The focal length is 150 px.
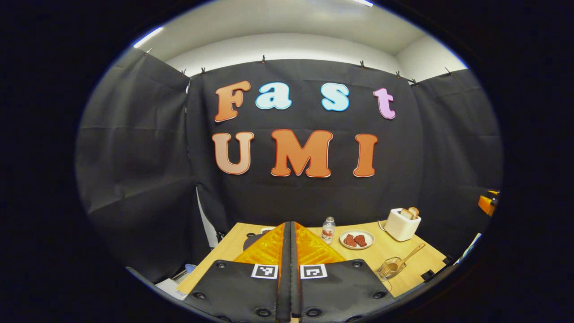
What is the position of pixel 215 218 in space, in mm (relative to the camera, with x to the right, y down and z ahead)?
(-604, 531, 1005)

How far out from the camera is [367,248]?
53.4cm

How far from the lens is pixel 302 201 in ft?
2.901

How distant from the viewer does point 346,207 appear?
0.865 metres

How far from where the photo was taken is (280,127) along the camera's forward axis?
2.798 feet

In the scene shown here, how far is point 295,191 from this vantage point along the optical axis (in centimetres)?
88.2

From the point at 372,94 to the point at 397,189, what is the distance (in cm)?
81.6

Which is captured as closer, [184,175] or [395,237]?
[395,237]

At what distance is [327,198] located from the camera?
0.871 m

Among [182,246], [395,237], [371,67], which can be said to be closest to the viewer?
[395,237]

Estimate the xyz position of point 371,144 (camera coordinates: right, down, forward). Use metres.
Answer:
(0.547, -0.135, 0.820)

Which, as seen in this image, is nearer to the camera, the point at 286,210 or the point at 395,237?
the point at 395,237

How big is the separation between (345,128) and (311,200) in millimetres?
560

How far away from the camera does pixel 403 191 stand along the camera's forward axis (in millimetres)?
813

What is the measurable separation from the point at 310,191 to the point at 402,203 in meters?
0.790

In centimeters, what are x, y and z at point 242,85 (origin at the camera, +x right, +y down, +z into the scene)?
(-31.9, -61.4, 83.6)

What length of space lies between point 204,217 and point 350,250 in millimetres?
1112

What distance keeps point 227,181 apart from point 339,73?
119.2 centimetres

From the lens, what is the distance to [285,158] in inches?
34.02

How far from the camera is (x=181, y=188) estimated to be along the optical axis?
0.787 metres

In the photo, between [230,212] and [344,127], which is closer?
[344,127]

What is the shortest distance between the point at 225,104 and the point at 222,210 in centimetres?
92.9

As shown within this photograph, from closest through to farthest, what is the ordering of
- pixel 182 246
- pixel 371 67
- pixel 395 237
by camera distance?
pixel 395 237 → pixel 182 246 → pixel 371 67
